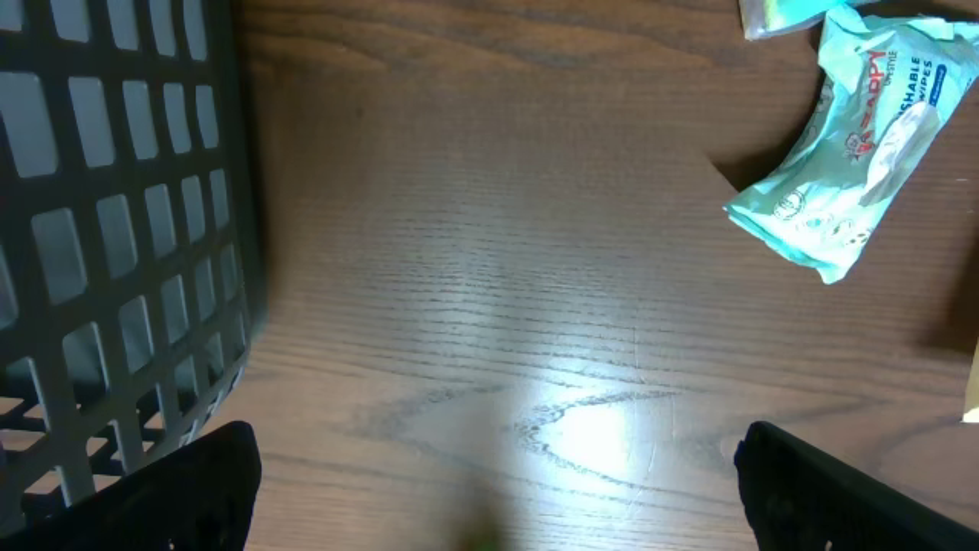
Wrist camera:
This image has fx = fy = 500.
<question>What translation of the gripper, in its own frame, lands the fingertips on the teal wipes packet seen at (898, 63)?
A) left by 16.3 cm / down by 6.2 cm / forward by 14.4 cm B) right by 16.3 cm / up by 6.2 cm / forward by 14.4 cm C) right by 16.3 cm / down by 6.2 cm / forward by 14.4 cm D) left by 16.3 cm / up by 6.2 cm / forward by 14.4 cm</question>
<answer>B) right by 16.3 cm / up by 6.2 cm / forward by 14.4 cm</answer>
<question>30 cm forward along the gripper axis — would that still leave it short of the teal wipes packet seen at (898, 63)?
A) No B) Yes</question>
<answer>A) No</answer>
